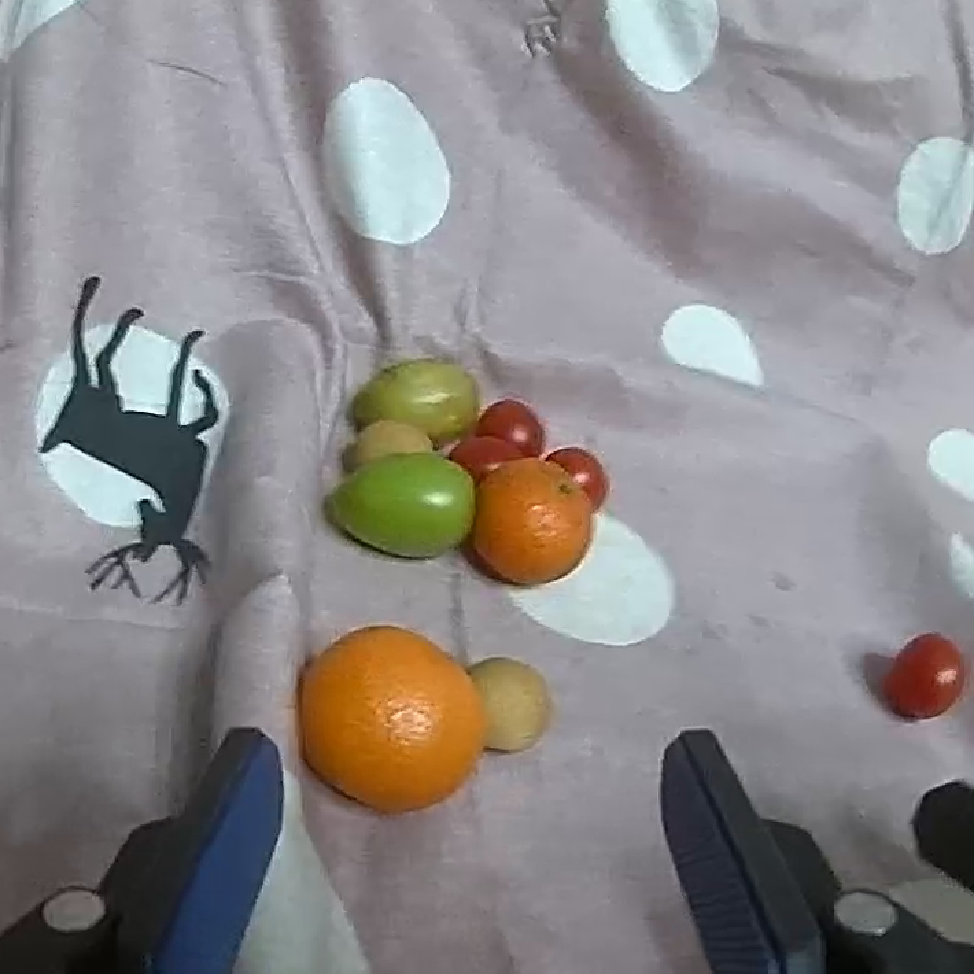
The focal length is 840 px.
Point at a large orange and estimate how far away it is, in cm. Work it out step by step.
Location: (387, 707)
Edges: (311, 661), (467, 778)
Size in the image = √((467 - 311)² + (778 - 661)²) = 195 px
True size ≈ 4.8 cm
Depth = focal length · true size / size in the image = 840 · 4.8 / 195 = 20.7 cm
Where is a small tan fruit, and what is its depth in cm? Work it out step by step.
Location: (517, 701)
Edges: (504, 658), (525, 750)
Size in the image = √((525 - 504)² + (750 - 658)²) = 94 px
True size ≈ 2.7 cm
Depth = focal length · true size / size in the image = 840 · 2.7 / 94 = 24.1 cm
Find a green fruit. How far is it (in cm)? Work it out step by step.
Location: (410, 502)
Edges: (401, 454), (401, 556)
Size in the image = 556 - 454 = 102 px
True size ≈ 3.3 cm
Depth = focal length · true size / size in the image = 840 · 3.3 / 102 = 27.2 cm
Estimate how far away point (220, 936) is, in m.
0.09
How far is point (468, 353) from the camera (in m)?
0.34
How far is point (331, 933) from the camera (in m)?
0.17
